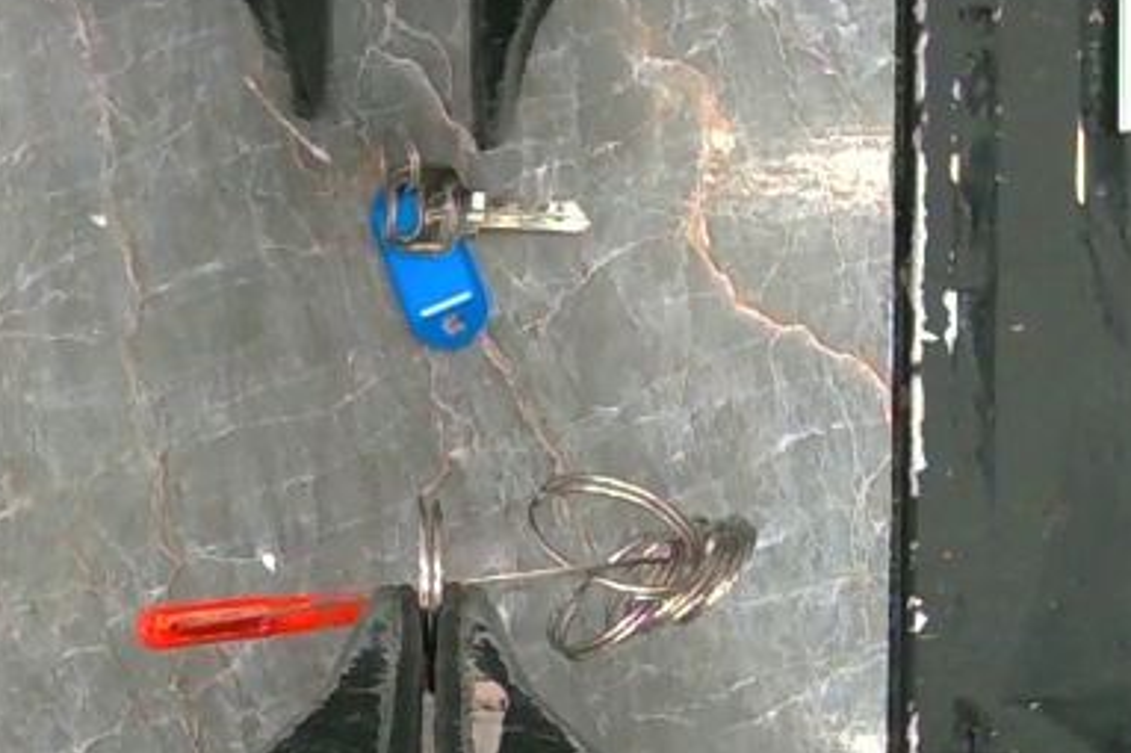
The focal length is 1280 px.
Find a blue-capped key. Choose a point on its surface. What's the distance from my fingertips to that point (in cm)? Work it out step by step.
Where the fingertips would meet: pixel (432, 616), depth ≈ 14.9 cm
Blue-capped key: pixel (441, 290), depth ≈ 33.4 cm
Ahead = object depth − fingertip depth = 33.4 − 14.9 = 18.5 cm
Right of the fingertips ≈ 0.0 cm
Down from the fingertips ≈ -6.2 cm
Total distance = √(ahead² + right² + down²) = √(18.5² + 0.0² + (-6.2)²) = 19.5 cm
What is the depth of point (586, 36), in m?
0.334
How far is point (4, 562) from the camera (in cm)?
35.4
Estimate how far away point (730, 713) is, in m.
0.320
